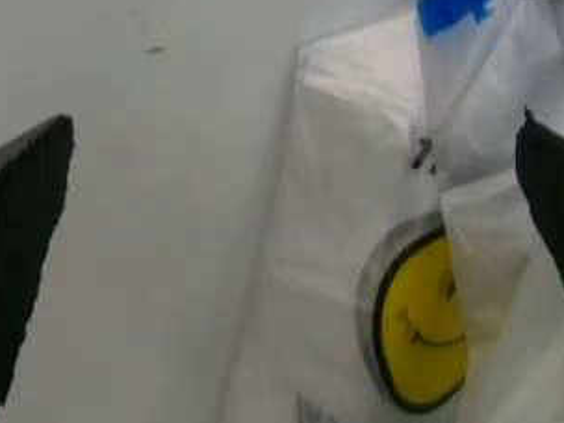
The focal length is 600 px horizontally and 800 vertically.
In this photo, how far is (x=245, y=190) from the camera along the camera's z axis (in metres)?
0.447

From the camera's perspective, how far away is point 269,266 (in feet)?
1.434

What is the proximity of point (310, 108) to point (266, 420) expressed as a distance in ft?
0.541

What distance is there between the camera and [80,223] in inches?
16.63

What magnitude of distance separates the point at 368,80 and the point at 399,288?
108 mm

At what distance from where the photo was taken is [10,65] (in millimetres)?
381

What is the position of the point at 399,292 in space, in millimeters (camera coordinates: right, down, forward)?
(79, 40, 418)

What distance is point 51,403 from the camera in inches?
17.99

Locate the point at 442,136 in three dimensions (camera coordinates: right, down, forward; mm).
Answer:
(107, -38, 411)

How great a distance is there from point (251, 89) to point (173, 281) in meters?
0.123

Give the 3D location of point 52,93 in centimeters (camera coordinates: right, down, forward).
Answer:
(-15.6, -6.0, 39.5)

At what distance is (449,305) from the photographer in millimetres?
432

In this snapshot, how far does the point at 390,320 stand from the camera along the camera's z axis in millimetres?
419

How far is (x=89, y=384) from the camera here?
46.1cm

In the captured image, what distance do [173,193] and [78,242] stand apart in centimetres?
7.3

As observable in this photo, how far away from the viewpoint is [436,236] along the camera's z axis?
418mm

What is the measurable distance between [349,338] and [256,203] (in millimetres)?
99

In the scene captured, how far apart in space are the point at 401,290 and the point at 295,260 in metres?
0.073
